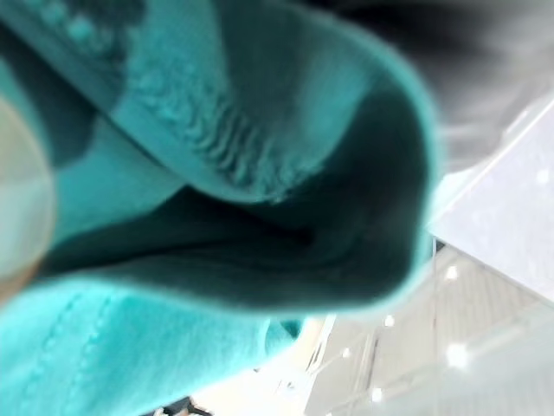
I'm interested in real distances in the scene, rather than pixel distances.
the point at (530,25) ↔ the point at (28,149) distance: 5.5 in
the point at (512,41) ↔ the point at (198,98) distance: 4.1 in
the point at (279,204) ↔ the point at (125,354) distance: 2.5 in
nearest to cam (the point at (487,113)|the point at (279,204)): The point at (279,204)
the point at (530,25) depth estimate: 3.3 in
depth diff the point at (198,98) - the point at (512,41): -1.1 in
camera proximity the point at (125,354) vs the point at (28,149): The point at (28,149)
